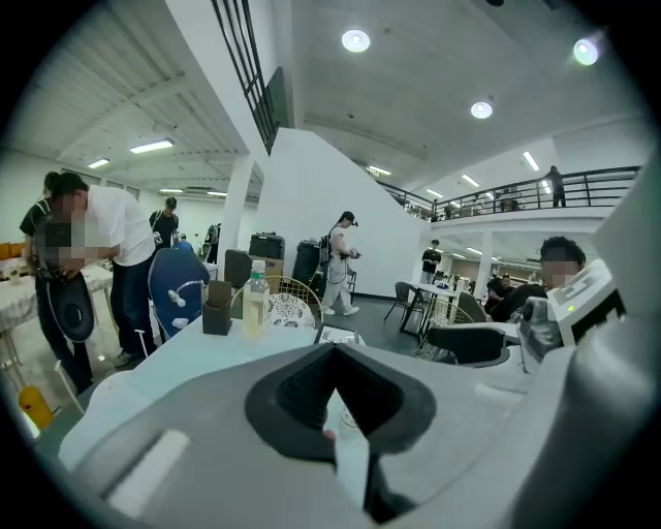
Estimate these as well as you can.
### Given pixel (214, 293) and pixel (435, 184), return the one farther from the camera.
pixel (435, 184)

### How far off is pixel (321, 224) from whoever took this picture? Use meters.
3.20

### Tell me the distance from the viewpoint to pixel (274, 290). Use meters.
2.36

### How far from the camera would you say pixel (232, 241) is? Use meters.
2.20

